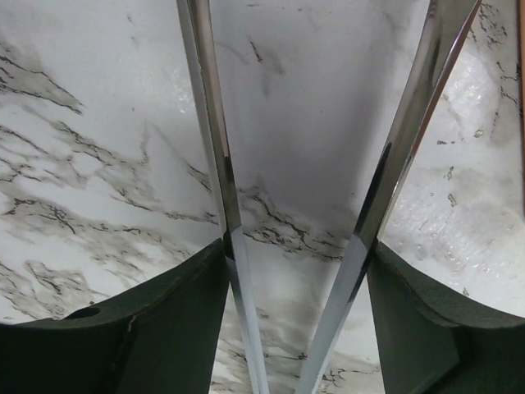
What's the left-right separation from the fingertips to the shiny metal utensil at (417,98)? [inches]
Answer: right by 1.7
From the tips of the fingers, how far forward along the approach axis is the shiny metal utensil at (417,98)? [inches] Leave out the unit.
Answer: 0.9
